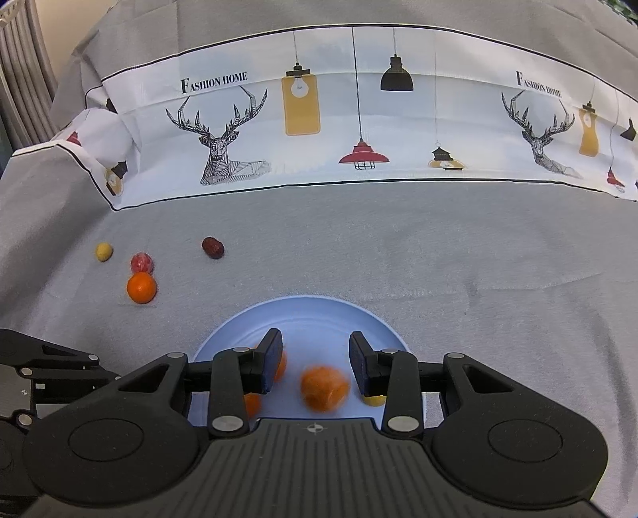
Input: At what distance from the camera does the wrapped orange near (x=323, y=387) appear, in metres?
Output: 0.194 metres
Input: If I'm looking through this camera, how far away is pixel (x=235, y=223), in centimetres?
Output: 38.4 centimetres
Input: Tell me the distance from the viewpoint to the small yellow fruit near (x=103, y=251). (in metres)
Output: 0.354 metres
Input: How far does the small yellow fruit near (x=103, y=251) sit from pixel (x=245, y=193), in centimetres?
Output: 23.4 centimetres
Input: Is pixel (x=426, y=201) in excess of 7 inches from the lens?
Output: Yes
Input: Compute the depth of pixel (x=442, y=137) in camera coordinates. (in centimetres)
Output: 45.0 centimetres
